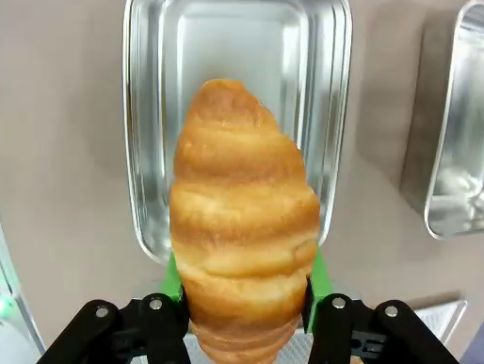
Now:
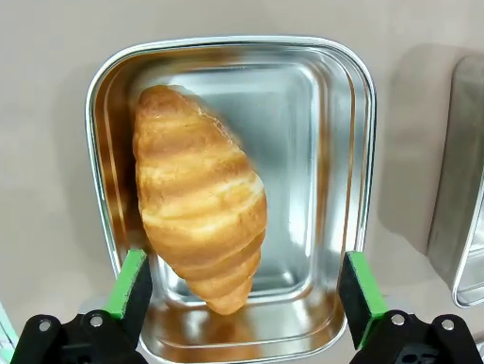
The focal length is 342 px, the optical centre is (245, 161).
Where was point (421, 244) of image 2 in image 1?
[395, 178]
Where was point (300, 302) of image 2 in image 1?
hidden
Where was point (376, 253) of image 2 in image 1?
[353, 182]
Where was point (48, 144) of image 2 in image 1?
[74, 59]
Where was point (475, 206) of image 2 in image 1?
[440, 133]
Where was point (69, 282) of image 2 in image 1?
[73, 193]
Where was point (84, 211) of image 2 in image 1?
[98, 121]
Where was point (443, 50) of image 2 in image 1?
[414, 9]
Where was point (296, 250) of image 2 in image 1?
hidden
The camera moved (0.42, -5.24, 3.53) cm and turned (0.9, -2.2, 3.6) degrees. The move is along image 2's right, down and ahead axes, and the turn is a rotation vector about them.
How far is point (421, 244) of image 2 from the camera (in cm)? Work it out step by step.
In image 1: (395, 178)
Lens distortion: too large to triangulate
Estimated depth ≈ 24.0 cm
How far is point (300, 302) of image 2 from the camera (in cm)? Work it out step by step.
In image 1: hidden, so can't triangulate
Estimated depth ≈ 22.3 cm
